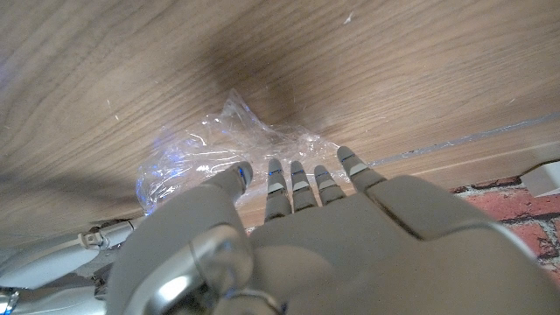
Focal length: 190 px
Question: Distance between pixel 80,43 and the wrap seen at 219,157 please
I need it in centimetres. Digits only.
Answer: 12.9

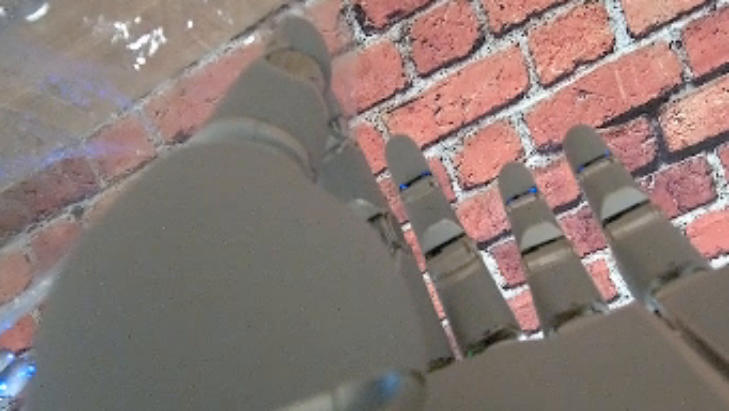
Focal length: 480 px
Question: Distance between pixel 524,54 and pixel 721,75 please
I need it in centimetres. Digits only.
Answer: 22.5

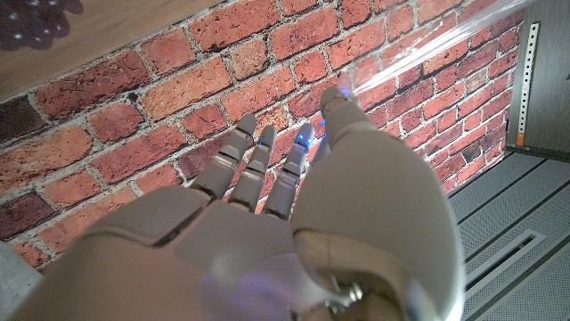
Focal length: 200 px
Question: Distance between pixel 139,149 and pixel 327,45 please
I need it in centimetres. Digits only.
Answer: 48.5

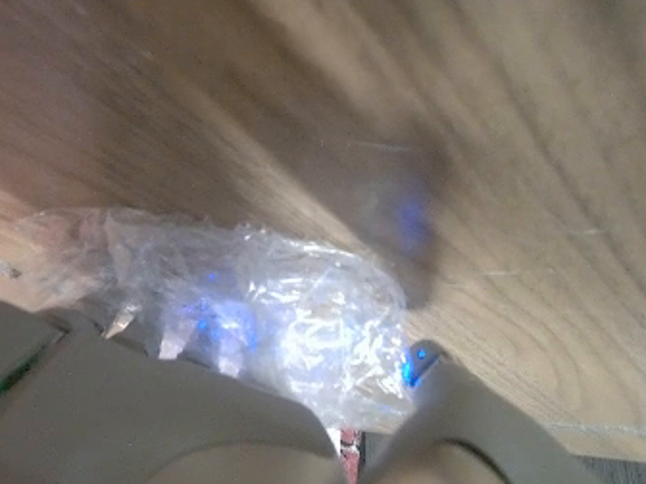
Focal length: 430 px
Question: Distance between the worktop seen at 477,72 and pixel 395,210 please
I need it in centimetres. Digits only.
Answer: 4.0

